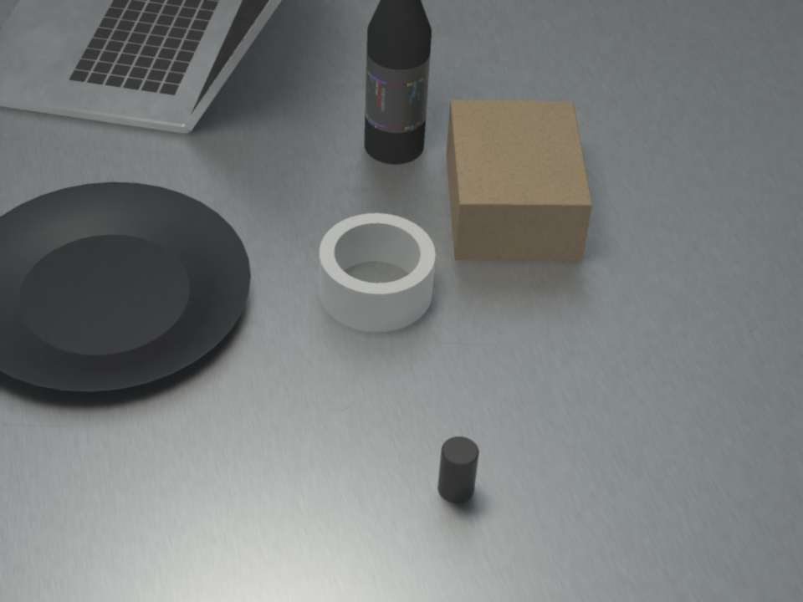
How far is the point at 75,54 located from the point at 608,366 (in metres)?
0.657

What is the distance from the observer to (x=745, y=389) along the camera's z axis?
4.085 feet

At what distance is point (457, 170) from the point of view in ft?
4.338

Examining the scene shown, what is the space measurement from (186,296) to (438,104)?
0.369 meters

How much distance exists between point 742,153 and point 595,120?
0.494 feet

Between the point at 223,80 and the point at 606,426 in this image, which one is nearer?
the point at 606,426

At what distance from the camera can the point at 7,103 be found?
146.2 centimetres

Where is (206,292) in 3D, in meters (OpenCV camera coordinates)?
(-0.173, -0.008, 1.287)

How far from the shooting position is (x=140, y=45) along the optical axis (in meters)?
1.528

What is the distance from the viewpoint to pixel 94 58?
1.509 m

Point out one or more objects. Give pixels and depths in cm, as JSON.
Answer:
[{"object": "box", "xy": [517, 181], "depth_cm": 131.4}]

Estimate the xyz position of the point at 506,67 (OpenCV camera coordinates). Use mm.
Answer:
(112, -249, 1549)

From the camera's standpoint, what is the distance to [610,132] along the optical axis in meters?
1.480

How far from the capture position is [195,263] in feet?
4.310

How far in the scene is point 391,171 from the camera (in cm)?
142.4

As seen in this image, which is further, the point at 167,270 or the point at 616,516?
the point at 167,270

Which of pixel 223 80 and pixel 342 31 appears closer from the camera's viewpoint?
pixel 223 80

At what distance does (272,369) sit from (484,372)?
7.14 inches
